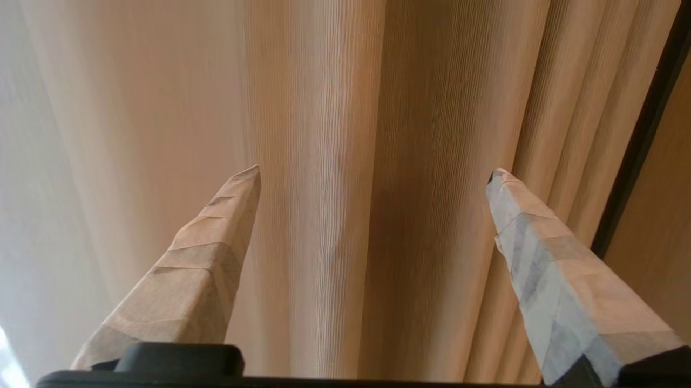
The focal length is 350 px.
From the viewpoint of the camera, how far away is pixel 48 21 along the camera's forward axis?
229 mm

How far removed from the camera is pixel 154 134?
0.867 ft

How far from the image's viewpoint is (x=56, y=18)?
0.228 m

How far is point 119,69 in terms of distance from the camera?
242 mm

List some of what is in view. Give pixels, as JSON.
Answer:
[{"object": "ribbed beige drape", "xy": [334, 161]}]

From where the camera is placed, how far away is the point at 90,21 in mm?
229

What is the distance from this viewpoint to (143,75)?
0.244 m

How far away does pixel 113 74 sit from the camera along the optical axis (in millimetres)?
243
